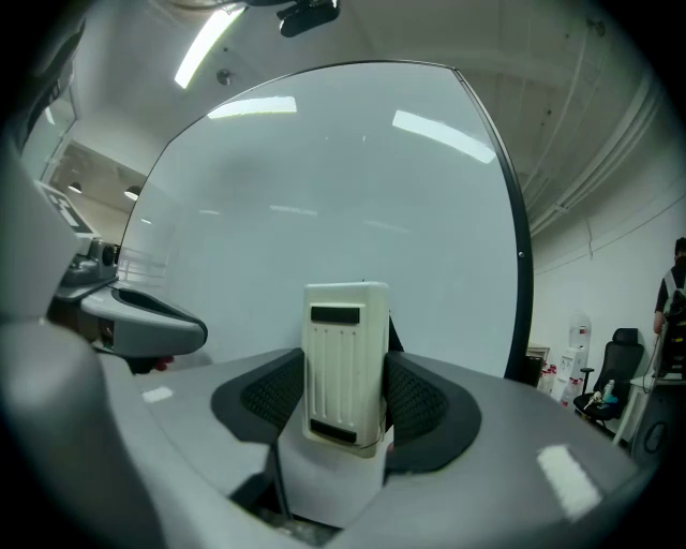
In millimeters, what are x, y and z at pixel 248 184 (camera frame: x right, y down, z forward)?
(-130, -116, 182)

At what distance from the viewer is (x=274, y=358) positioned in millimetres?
75

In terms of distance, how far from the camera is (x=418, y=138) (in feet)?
0.501

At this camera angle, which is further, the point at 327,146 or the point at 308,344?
the point at 327,146

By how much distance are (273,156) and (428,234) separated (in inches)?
8.69

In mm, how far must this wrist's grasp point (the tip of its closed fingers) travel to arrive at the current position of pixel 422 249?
106

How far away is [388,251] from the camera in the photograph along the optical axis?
5.37 inches

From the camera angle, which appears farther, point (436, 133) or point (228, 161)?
point (228, 161)

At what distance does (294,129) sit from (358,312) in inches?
10.89

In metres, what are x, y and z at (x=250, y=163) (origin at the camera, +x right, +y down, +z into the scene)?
(-0.140, -0.159, 0.192)

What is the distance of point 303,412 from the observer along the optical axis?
0.284 ft

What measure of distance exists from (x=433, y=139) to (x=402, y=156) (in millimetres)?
54

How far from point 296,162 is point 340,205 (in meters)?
0.094

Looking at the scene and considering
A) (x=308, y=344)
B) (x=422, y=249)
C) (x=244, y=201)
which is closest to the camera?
(x=308, y=344)

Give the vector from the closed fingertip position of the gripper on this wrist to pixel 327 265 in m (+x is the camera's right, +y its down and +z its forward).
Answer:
(-0.009, -0.059, 0.038)

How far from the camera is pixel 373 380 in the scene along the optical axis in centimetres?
7.7

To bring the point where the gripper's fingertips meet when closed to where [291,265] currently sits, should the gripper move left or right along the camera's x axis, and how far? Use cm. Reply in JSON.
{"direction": "left", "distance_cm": 4.5}

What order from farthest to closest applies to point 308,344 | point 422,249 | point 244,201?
point 244,201
point 422,249
point 308,344

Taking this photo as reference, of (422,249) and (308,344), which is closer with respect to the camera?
(308,344)

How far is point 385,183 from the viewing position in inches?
5.86

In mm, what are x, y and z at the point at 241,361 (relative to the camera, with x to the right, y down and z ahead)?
(-48, 42, 62)

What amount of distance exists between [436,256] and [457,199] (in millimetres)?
66

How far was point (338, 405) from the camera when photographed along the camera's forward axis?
0.082 m

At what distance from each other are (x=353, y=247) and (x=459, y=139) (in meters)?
0.197

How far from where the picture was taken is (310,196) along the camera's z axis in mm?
161

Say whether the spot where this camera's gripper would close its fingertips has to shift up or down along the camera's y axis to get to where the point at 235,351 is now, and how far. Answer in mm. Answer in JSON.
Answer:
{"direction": "down", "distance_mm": 33}

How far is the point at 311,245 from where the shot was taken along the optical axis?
15.1cm
